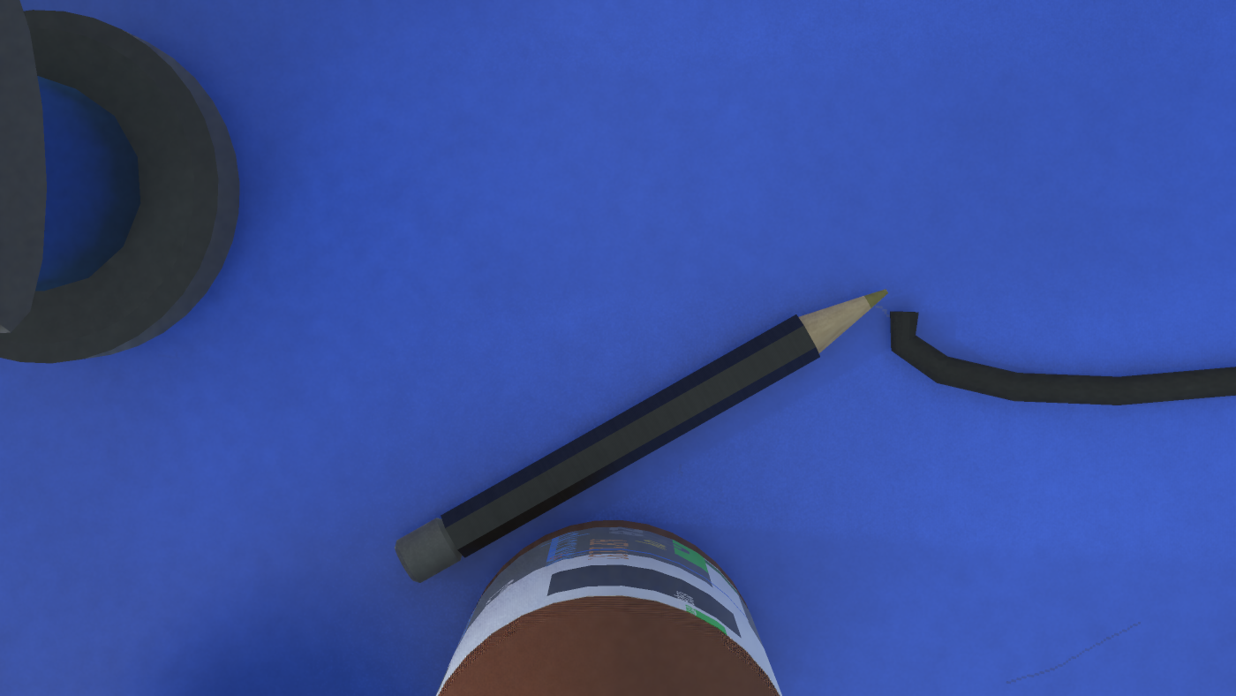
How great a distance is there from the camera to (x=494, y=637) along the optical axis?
38.3cm

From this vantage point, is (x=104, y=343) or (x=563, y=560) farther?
(x=104, y=343)

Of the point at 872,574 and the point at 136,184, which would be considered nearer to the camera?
the point at 136,184

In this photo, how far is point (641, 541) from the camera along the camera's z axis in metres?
0.474

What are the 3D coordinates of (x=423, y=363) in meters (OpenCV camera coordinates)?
(-0.041, 0.003, 0.510)

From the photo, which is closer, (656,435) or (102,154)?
(102,154)

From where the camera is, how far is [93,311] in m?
0.475

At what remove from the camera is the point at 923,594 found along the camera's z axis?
0.512 meters

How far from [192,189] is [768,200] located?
0.393ft

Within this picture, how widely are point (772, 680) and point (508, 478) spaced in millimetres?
124

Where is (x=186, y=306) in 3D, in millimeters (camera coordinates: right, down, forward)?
(-88, -8, 497)

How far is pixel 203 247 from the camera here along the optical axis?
0.478 meters

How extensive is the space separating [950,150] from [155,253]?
0.541ft

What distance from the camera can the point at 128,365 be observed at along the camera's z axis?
510mm

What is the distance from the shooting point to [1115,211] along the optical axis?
0.509m

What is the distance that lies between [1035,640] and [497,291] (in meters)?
0.135

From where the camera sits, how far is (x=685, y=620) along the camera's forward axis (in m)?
0.379
